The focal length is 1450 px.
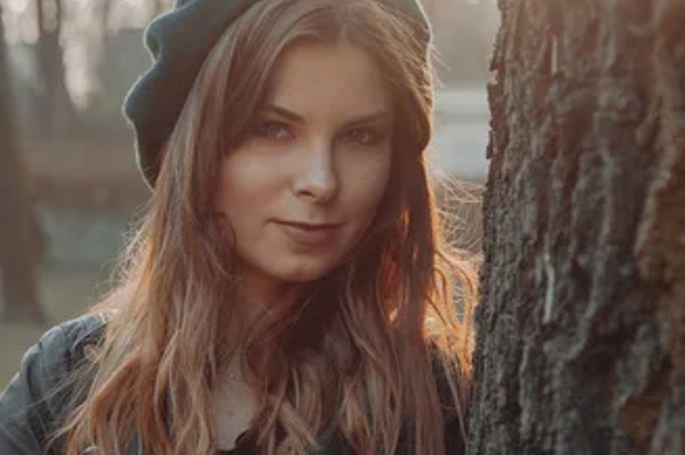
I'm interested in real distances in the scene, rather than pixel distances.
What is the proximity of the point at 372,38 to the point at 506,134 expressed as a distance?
0.52m

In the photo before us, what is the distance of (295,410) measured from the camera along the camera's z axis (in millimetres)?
2331

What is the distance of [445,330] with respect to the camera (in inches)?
99.6

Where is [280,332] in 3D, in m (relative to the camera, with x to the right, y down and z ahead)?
(-0.10, 0.18, 2.44)

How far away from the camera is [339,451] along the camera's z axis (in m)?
2.27

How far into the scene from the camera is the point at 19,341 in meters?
14.8

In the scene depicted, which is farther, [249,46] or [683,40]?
[249,46]

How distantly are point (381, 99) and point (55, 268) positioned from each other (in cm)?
1990

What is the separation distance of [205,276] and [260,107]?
308 millimetres

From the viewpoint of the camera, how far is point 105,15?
3688cm

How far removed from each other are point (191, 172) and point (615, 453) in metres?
0.99

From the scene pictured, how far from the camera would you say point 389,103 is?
7.72 ft

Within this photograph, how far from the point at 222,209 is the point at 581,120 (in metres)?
0.91

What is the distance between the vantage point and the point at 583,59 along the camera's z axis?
161cm

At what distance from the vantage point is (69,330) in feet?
8.53

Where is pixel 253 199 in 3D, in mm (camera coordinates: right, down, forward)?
(-143, -46, 2331)

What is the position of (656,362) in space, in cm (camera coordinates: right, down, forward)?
(33, 14, 155)

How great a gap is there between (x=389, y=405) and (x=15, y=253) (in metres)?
13.7

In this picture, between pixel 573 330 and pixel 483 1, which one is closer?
pixel 573 330

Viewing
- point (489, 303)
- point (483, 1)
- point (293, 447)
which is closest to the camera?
point (489, 303)

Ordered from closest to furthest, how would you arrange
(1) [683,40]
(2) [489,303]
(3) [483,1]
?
1. (1) [683,40]
2. (2) [489,303]
3. (3) [483,1]

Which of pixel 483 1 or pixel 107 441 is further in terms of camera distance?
pixel 483 1

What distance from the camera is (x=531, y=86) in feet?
5.68
